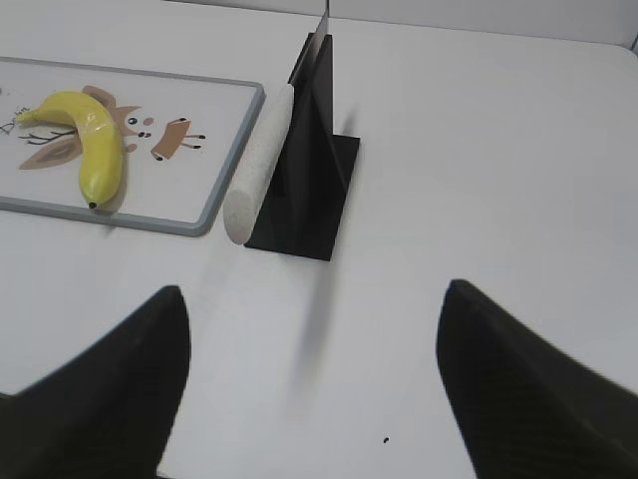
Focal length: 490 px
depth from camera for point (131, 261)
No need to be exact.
It's 42cm away.
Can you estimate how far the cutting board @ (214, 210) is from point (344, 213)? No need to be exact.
I get 12cm.
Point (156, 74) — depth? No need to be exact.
About 58cm.
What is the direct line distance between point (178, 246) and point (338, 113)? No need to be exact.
About 23cm.
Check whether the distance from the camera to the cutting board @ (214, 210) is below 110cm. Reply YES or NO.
YES
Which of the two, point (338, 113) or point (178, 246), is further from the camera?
The farther one is point (338, 113).
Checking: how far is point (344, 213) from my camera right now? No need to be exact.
Approximately 45cm.
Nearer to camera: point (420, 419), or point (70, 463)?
The nearer one is point (70, 463).
